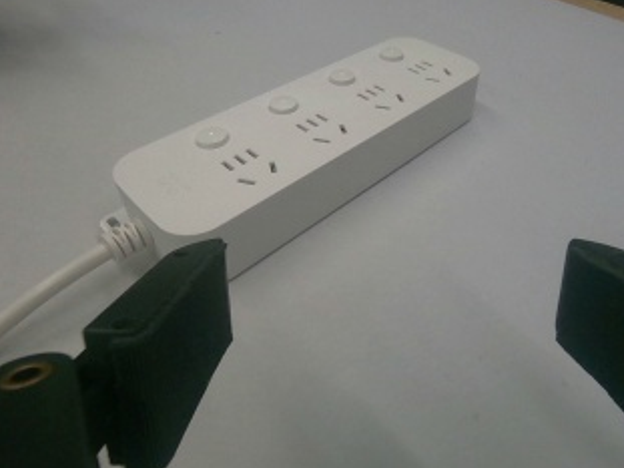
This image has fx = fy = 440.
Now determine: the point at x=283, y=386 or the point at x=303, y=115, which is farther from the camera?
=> the point at x=303, y=115
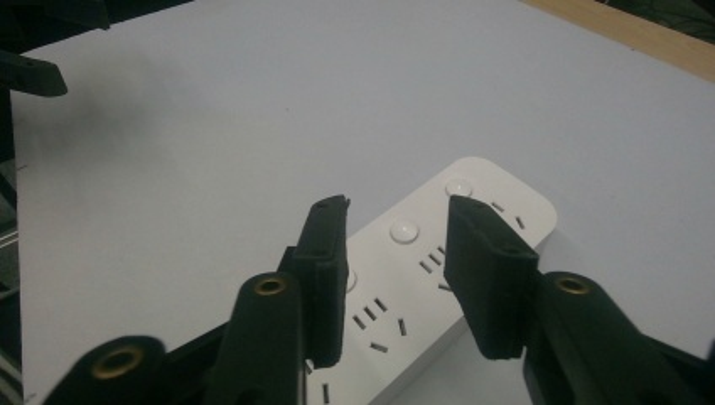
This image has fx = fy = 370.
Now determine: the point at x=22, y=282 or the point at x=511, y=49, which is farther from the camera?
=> the point at x=511, y=49
